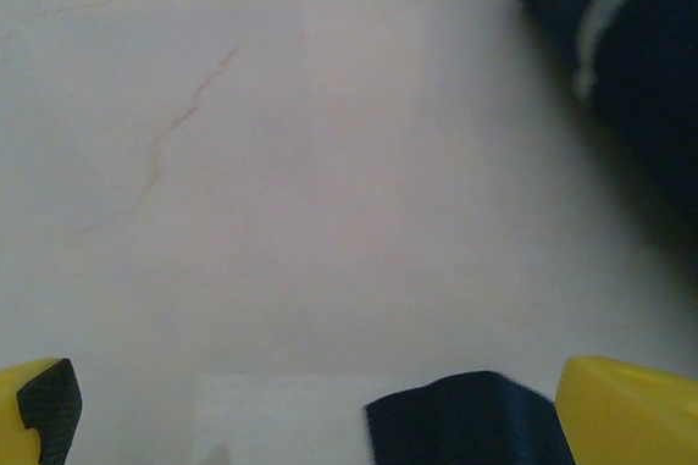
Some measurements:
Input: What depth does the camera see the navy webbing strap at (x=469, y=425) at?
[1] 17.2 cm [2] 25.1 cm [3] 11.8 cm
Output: [3] 11.8 cm
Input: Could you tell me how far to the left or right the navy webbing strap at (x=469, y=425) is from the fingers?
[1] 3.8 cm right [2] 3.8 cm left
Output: [1] 3.8 cm right
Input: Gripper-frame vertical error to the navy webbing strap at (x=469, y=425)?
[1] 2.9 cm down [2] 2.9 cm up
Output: [1] 2.9 cm down
